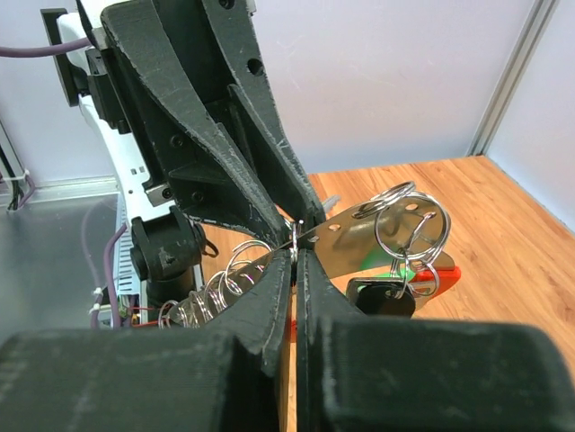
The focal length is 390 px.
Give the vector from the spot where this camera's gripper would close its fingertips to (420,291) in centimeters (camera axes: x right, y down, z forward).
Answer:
(5.2, 1.0, -0.9)

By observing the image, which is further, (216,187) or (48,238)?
(48,238)

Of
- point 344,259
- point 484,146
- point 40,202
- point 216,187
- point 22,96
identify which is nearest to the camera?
point 344,259

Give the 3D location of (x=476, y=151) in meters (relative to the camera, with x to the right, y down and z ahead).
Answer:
(0.481, -0.163, 0.965)

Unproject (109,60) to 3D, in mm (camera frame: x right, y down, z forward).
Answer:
(-79, -69, 171)

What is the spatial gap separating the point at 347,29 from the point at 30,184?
0.647 metres

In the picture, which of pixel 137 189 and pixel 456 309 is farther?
pixel 456 309

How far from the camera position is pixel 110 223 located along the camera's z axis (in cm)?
67.2

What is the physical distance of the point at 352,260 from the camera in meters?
0.133

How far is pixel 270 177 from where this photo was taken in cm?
17.3

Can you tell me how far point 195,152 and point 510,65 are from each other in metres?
0.892

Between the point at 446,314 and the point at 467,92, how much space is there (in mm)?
536

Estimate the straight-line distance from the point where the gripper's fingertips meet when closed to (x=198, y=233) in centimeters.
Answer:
36.0

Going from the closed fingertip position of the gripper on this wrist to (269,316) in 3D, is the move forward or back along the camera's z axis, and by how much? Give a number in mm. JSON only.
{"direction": "back", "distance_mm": 65}

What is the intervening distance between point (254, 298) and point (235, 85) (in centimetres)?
10.8

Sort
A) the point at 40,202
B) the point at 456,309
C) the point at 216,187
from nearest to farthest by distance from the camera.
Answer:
the point at 216,187, the point at 456,309, the point at 40,202

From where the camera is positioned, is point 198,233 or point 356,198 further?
point 356,198

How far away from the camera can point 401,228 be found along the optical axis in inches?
4.94

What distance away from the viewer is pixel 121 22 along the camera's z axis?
15.3cm

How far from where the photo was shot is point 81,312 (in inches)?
21.19

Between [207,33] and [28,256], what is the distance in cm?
58.4

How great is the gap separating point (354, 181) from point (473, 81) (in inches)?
14.00

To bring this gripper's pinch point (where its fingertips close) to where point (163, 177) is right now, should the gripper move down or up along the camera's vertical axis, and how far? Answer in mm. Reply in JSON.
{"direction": "up", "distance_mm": 36}

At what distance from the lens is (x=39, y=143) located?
2.235ft

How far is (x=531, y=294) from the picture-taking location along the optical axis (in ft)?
2.034

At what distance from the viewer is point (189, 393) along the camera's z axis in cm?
3.1

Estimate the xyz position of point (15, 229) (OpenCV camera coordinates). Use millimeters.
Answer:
(-454, 22, 646)
